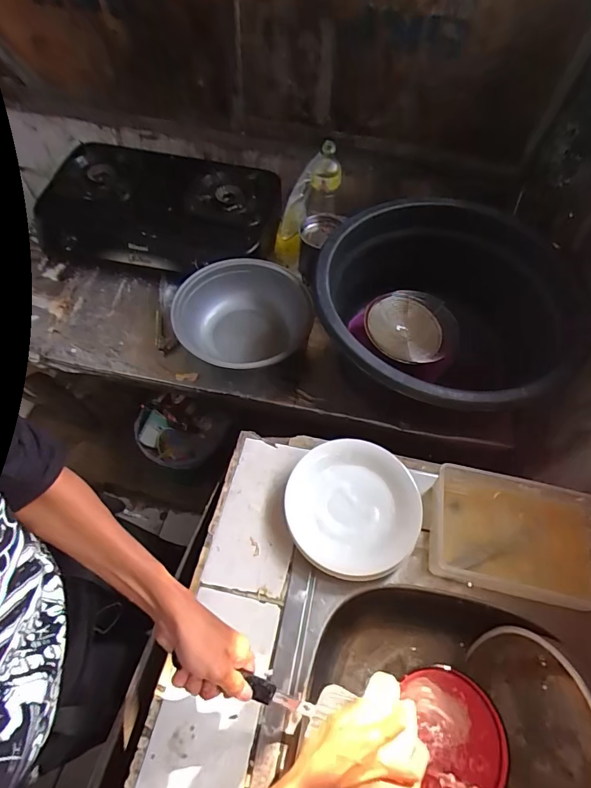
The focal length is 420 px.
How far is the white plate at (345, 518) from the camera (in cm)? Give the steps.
Edges: (353, 439), (353, 581)
Real span ≈ 20.9 cm
Span in pixels = 581 - 439 = 142 px
Distance = focal length × real span / span in pixels = 420 × 20.9 / 142 = 61.8 cm
